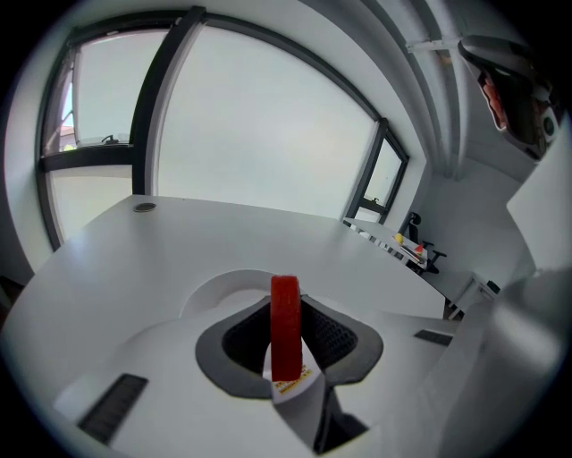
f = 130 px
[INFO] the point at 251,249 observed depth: 10.5 inches
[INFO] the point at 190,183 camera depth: 25.2 inches
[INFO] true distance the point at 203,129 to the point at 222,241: 26.9 inches
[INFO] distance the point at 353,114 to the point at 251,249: 51.8 inches
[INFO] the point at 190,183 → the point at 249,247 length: 25.9 inches
